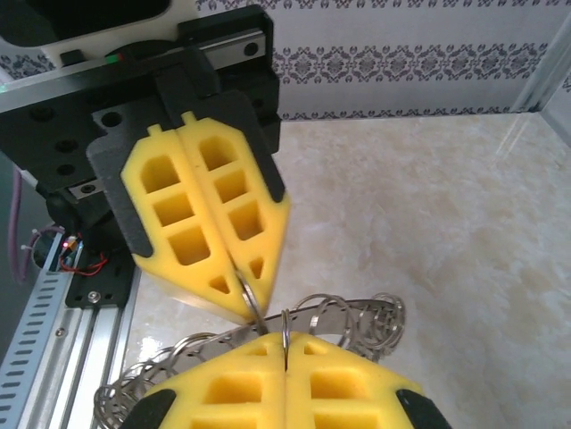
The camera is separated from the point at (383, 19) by fifty-nine centimetres.
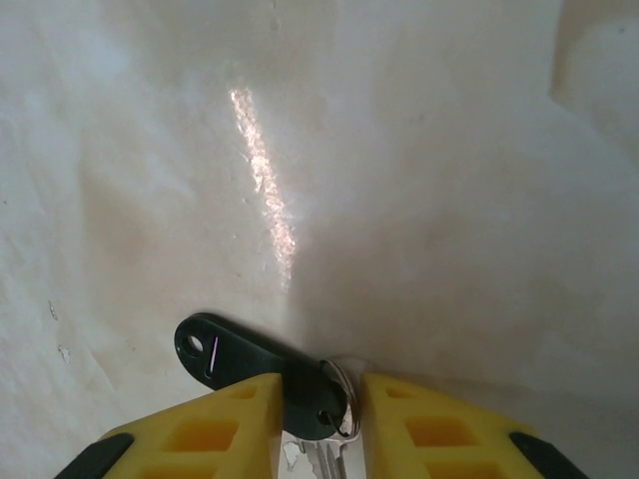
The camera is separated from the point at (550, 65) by six centimetres.
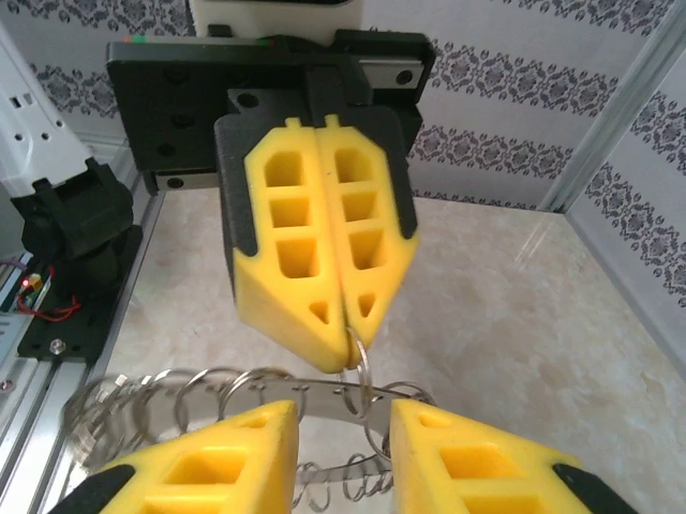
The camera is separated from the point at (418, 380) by forty-seven centimetres.
